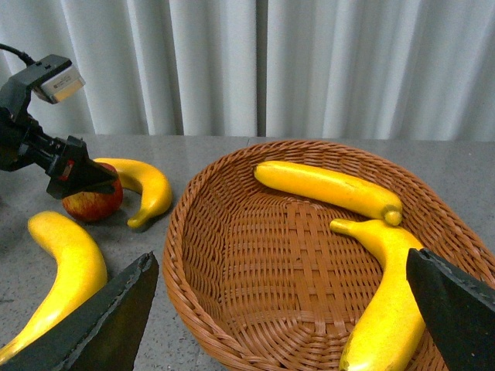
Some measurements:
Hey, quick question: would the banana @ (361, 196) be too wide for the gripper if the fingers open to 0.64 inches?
yes
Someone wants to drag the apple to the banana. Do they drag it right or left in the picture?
right
